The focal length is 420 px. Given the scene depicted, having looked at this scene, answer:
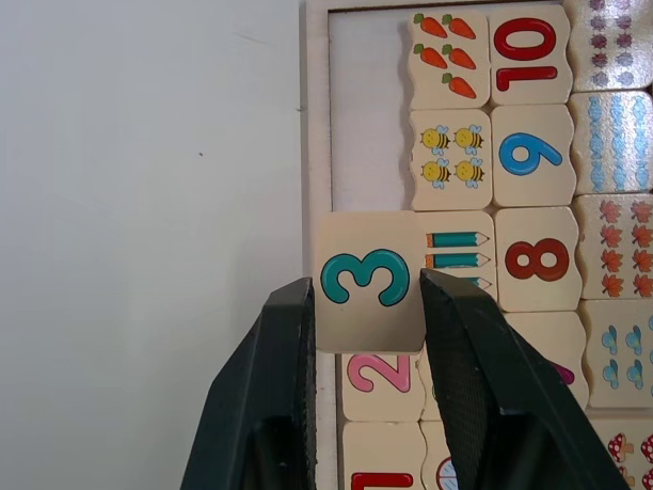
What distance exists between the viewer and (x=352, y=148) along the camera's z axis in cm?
15.2

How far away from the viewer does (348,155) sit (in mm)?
152

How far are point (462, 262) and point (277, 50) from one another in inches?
4.06

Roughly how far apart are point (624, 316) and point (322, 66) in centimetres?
13.7

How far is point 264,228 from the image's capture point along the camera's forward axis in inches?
6.07

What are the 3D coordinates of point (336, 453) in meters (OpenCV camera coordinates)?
(0.004, 0.074, 0.147)

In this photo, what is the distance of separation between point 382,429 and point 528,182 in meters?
0.099

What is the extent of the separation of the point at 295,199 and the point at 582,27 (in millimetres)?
118

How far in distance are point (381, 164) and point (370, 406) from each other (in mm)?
85

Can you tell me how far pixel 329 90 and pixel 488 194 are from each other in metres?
0.068

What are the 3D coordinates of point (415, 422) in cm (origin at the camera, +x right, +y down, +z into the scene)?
(3.1, 6.1, 14.4)

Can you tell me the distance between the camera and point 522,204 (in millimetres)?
143

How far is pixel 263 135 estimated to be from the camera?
15.6 centimetres

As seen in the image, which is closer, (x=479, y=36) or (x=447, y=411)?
(x=447, y=411)

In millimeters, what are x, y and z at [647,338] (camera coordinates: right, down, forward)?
(108, 32, 138)

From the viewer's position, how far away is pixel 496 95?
0.477 feet

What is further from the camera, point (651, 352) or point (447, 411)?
point (651, 352)

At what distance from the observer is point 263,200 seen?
15.5 centimetres

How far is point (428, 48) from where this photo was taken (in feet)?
0.489

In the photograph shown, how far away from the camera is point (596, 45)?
0.470 ft
